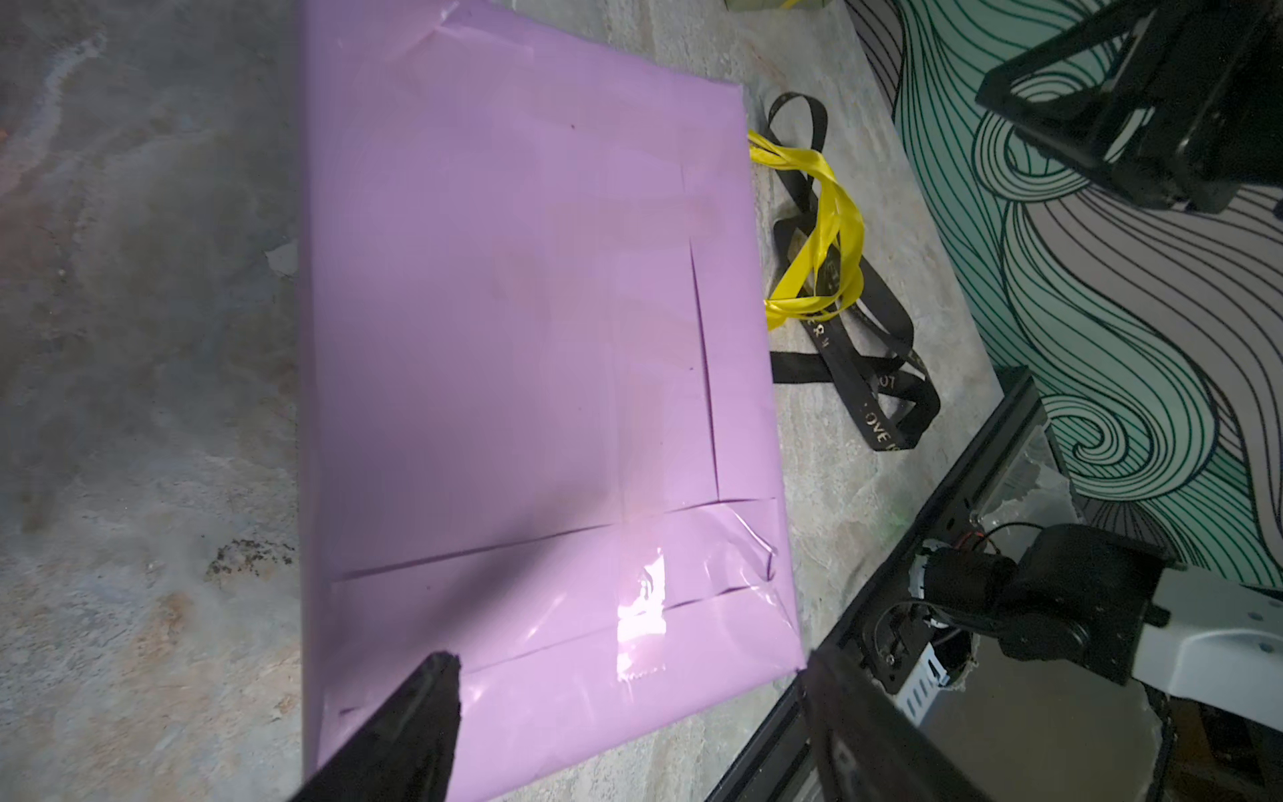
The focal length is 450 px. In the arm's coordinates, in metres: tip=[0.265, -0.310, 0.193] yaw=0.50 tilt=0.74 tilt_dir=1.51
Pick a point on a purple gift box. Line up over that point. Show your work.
Purple gift box: at (541, 508)
Spot straight below the gripper: (563, 605)
Error right in the image ≈ -0.007 m
Error up in the image ≈ 0.028 m
Image right, in the arm's axes = (cos(yaw), sin(yaw)) = (cos(0.50), sin(0.50)) = (0.878, 0.479)
Image up, in the arm's axes = (-sin(yaw), cos(yaw)) = (-0.479, 0.878)
Move = error right * image right + error up * image up = -0.007 * (0.878, 0.479) + 0.028 * (-0.479, 0.878) = (-0.020, 0.021) m
Target = tip + move = (0.265, -0.310) + (-0.020, 0.021) = (0.245, -0.289) m
Length of the move = sqrt((-0.020)^2 + 0.021^2) = 0.029 m
Lined up to begin with (within 0.02 m)? 0.029 >= 0.02, so no
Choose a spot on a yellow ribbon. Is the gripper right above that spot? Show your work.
Yellow ribbon: at (839, 221)
Spot straight below the gripper: (563, 605)
Error right in the image ≈ 0.265 m
Error up in the image ≈ 0.233 m
Image right, in the arm's axes = (cos(yaw), sin(yaw)) = (cos(0.50), sin(0.50)) = (0.878, 0.479)
Image up, in the arm's axes = (-sin(yaw), cos(yaw)) = (-0.479, 0.878)
Move = error right * image right + error up * image up = 0.265 * (0.878, 0.479) + 0.233 * (-0.479, 0.878) = (0.121, 0.332) m
Target = tip + move = (0.265, -0.310) + (0.121, 0.332) = (0.386, 0.022) m
Length of the move = sqrt(0.121^2 + 0.332^2) = 0.353 m
Lined up (within 0.02 m)? 0.353 >= 0.02, so no
